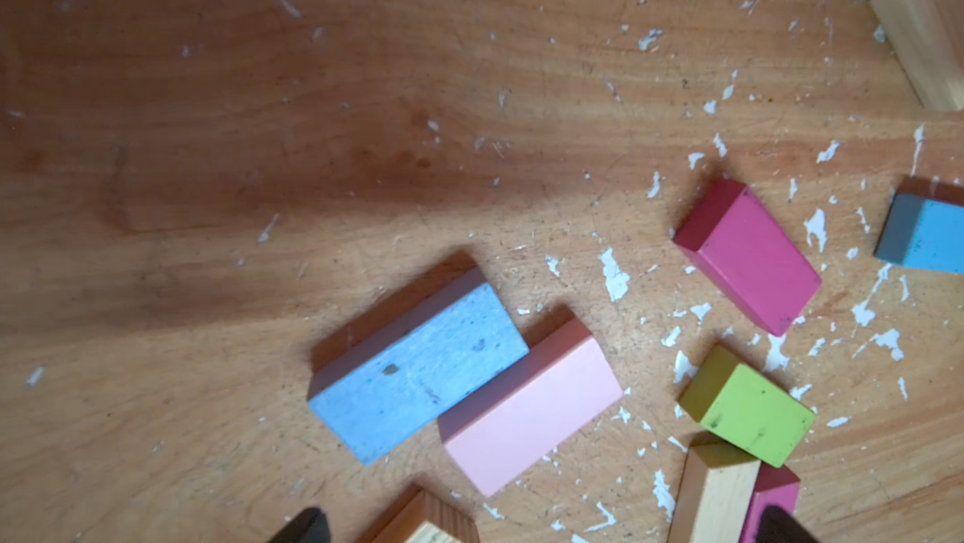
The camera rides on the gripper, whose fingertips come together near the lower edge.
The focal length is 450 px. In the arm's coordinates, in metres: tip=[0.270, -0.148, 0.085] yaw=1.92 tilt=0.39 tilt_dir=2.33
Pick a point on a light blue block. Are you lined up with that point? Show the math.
Light blue block: pixel (415, 369)
Spot straight below the gripper: (479, 391)
Error right in the image ~ -0.018 m
Error up in the image ~ 0.011 m
Image right, in the arm's axes = (cos(yaw), sin(yaw)) = (cos(1.92), sin(1.92)) = (-0.342, 0.940)
Image up, in the arm's axes = (-sin(yaw), cos(yaw)) = (-0.940, -0.342)
Move = error right * image right + error up * image up = -0.018 * (-0.342, 0.940) + 0.011 * (-0.940, -0.342) = (-0.004, -0.021) m
Target = tip + move = (0.270, -0.148) + (-0.004, -0.021) = (0.266, -0.169) m
Length of the move = sqrt((-0.004)**2 + (-0.021)**2) = 0.021 m
Lined up (within 0.02 m)? 0.021 >= 0.02, so no
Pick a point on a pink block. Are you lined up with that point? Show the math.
Pink block: pixel (549, 395)
Spot straight below the gripper: (479, 391)
Error right in the image ~ 0.023 m
Error up in the image ~ -0.006 m
Image right, in the arm's axes = (cos(yaw), sin(yaw)) = (cos(1.92), sin(1.92)) = (-0.342, 0.940)
Image up, in the arm's axes = (-sin(yaw), cos(yaw)) = (-0.940, -0.342)
Move = error right * image right + error up * image up = 0.023 * (-0.342, 0.940) + (-0.006) * (-0.940, -0.342) = (-0.002, 0.024) m
Target = tip + move = (0.270, -0.148) + (-0.002, 0.024) = (0.268, -0.124) m
Length of the move = sqrt((-0.002)**2 + 0.024**2) = 0.024 m
Lined up (within 0.02 m)? 0.024 >= 0.02, so no
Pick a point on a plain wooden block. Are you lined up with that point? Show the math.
Plain wooden block: pixel (930, 3)
Spot straight below the gripper: (479, 391)
Error right in the image ~ 0.168 m
Error up in the image ~ 0.112 m
Image right, in the arm's axes = (cos(yaw), sin(yaw)) = (cos(1.92), sin(1.92)) = (-0.342, 0.940)
Image up, in the arm's axes = (-sin(yaw), cos(yaw)) = (-0.940, -0.342)
Move = error right * image right + error up * image up = 0.168 * (-0.342, 0.940) + 0.112 * (-0.940, -0.342) = (-0.163, 0.120) m
Target = tip + move = (0.270, -0.148) + (-0.163, 0.120) = (0.107, -0.028) m
Length of the move = sqrt((-0.163)**2 + 0.120**2) = 0.202 m
Lined up (within 0.02 m)? 0.202 >= 0.02, so no
